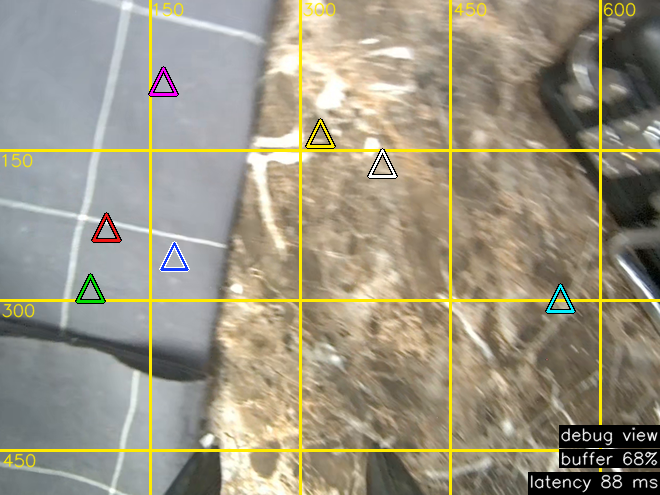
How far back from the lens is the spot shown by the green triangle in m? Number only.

0.144

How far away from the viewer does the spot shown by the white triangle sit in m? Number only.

0.192

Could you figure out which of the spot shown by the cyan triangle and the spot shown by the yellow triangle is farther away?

spot shown by the cyan triangle

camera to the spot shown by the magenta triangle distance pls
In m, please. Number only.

0.154

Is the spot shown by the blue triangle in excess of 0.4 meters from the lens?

No

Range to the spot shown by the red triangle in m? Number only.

0.146

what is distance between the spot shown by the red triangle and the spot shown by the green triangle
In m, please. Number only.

0.026

